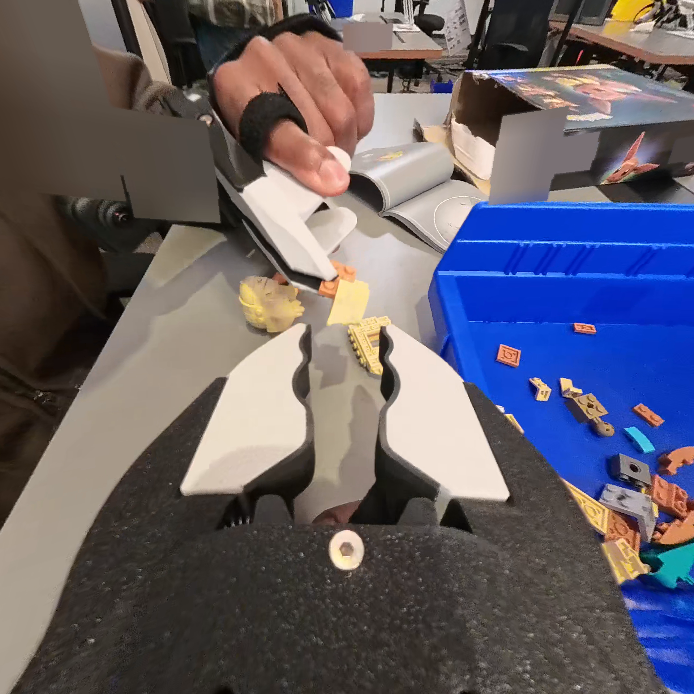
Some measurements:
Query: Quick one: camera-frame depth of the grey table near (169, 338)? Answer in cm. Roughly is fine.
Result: 25 cm
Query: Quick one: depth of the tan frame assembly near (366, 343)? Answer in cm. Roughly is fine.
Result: 23 cm
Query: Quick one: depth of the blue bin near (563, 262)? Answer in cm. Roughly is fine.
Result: 22 cm
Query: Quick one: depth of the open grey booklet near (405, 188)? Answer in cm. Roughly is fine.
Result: 36 cm
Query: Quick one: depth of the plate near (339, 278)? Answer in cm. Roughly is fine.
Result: 14 cm
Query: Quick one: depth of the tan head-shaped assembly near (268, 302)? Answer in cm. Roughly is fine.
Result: 22 cm
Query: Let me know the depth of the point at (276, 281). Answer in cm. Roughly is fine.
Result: 22 cm
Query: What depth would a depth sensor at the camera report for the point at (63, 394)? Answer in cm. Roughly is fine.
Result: 25 cm
